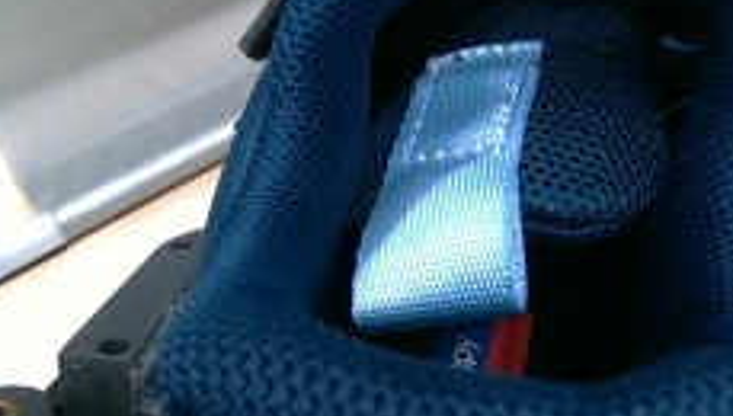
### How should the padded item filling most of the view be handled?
Grip its soft padded edge gently and avoid snagging the mesh.

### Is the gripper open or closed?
It can't be told from this photo, because no pair of gripper fingers is clearly visible.

### Which is the more distant of pixel (654, 72) and pixel (20, 187)? Answer in a sentence.
Comparing pixel (20, 187) and pixel (654, 72), the more distant object is pixel (20, 187).

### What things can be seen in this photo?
padded blue mesh shoe opening, light blue fabric loop, red label, dark grey part with a hole

### How far away from the viewer does the padded navy collar at (728, 171) sit? Answer in a sentence.
Looking through the camera, the padded navy collar at (728, 171) is about 65 millimetres away.

